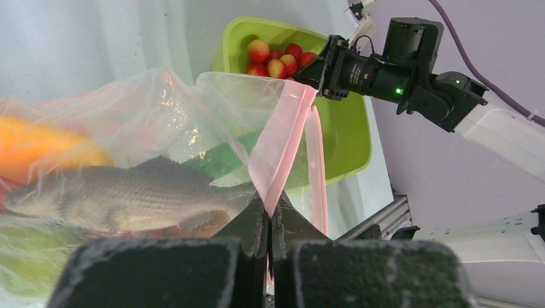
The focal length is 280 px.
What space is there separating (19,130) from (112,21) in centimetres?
18.1

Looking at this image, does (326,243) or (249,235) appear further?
(249,235)

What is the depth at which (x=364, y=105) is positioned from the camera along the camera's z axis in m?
0.614

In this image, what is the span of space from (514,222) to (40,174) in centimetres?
61.7

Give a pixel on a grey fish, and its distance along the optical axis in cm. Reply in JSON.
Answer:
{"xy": [129, 192], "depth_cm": 29.9}

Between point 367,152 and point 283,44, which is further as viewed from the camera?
point 367,152

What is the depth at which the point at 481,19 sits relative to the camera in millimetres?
652

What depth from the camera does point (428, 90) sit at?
369 mm

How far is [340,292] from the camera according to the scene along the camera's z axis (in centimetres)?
3.0

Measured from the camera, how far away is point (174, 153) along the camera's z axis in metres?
0.324

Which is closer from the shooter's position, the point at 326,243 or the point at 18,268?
the point at 326,243

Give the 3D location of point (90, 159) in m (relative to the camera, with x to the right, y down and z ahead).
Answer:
(-0.200, 0.006, 0.298)

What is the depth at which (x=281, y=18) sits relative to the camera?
592 mm

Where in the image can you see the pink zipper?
(283, 154)

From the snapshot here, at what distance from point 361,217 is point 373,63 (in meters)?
0.410

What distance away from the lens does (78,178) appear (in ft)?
0.952

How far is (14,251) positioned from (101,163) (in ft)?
0.350

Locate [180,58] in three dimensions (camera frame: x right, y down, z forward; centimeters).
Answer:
(-14.3, -14.6, 41.9)

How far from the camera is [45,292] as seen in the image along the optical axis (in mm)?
268

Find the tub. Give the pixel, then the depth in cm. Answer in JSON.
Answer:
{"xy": [348, 147], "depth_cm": 62.6}
